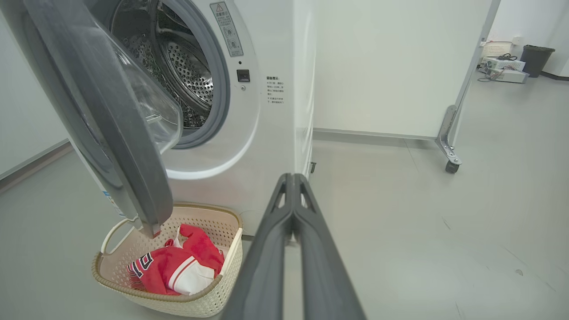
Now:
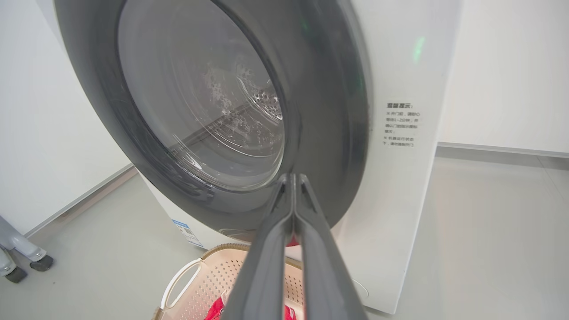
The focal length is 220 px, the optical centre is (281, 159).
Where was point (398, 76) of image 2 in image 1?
[269, 60]
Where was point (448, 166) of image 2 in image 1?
[344, 146]
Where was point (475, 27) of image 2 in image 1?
[354, 43]
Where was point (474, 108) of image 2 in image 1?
[357, 102]
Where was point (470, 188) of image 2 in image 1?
[356, 160]
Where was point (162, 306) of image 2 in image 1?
[101, 251]
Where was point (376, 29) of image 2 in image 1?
[255, 33]
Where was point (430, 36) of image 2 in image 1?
[281, 39]
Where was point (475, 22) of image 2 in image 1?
[354, 39]
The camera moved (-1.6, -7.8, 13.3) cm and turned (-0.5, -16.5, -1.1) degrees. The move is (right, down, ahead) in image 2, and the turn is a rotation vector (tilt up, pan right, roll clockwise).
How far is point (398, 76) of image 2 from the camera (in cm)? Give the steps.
Same point in image 1: (269, 60)
Lens distortion: small
Without the rotation = (269, 60) rotated by (0.5, 16.5, 1.1) degrees = (335, 55)
Disparity in x = 335 - 398 = -63 px
Pixels from centre = 335 - 281 = 54 px
Depth = (focal length · move right - pixels from centre · move ahead) / disparity = (220 · (-1.6) - 54 · 13.3) / (-63) = (-352 - 718.2) / (-63) = -1070.2 / (-63) = 17.0 cm
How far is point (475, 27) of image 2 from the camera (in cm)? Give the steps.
Same point in image 1: (354, 43)
Lens distortion: too large to triangulate
Depth ≈ 51.0 cm
